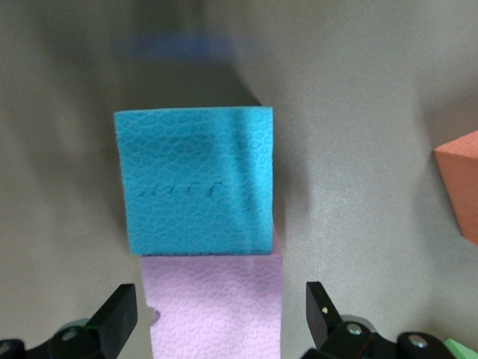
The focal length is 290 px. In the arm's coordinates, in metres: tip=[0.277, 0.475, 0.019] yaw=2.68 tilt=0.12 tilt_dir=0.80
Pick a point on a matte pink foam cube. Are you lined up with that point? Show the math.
Matte pink foam cube: at (216, 303)
Where the gripper would land: (221, 285)
Gap right in the image ≈ 0.002 m
Gap up in the image ≈ 0.013 m, after correcting for the viewing angle (in raw pixels, the point is below the landing spot)
Image right, in the arm's axes = (cos(yaw), sin(yaw)) = (cos(2.68), sin(2.68)) = (-0.895, 0.445)
Image up, in the arm's axes = (-sin(yaw), cos(yaw)) = (-0.445, -0.895)
Move = gap right * image right + gap up * image up = 0.002 * (-0.895, 0.445) + 0.013 * (-0.445, -0.895) = (-0.008, -0.011) m
Goal = tip + move = (0.277, 0.475) + (-0.008, -0.011) = (0.269, 0.464) m
Length of the move = sqrt((-0.008)^2 + (-0.011)^2) = 0.014 m
Lined up (within 0.02 m)? 0.014 < 0.02, so yes
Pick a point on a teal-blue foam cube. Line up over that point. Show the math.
Teal-blue foam cube: at (196, 179)
Where the gripper would land: (221, 285)
Gap right in the image ≈ -0.005 m
Gap up in the image ≈ 0.069 m
Image right, in the arm's axes = (cos(yaw), sin(yaw)) = (cos(2.68), sin(2.68)) = (-0.895, 0.445)
Image up, in the arm's axes = (-sin(yaw), cos(yaw)) = (-0.445, -0.895)
Move = gap right * image right + gap up * image up = -0.005 * (-0.895, 0.445) + 0.069 * (-0.445, -0.895) = (-0.026, -0.064) m
Goal = tip + move = (0.277, 0.475) + (-0.026, -0.064) = (0.251, 0.411) m
Length of the move = sqrt((-0.026)^2 + (-0.064)^2) = 0.069 m
Already lined up (within 0.02 m)? 0.069 >= 0.02, so no
